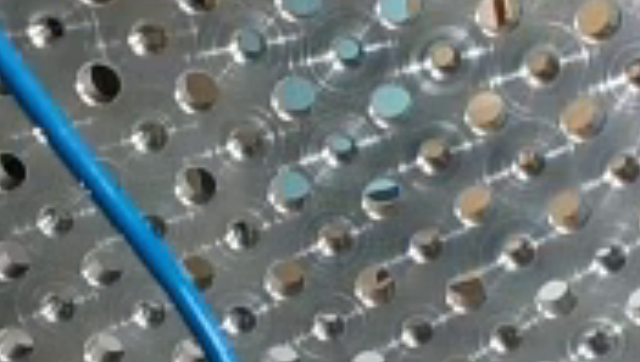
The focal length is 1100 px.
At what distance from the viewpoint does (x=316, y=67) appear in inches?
9.09

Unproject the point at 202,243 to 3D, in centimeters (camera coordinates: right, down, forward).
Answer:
(-2.6, 1.4, 24.1)

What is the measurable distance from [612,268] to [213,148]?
0.298ft

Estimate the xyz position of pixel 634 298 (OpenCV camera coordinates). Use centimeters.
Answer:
(7.1, 2.6, 24.3)

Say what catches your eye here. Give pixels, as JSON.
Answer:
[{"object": "thin blue cable", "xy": [115, 202]}]

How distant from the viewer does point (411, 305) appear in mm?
243

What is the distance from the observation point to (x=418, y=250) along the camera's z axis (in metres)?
0.242

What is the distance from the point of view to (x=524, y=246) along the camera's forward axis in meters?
0.241

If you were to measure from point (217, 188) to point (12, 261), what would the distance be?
0.051m

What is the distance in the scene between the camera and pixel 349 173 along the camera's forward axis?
23.6 centimetres

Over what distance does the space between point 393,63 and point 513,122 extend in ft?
0.092

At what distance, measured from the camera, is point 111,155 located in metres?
0.237

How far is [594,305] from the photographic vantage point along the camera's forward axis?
242 millimetres

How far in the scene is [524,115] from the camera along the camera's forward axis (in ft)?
0.759

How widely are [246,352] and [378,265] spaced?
37mm
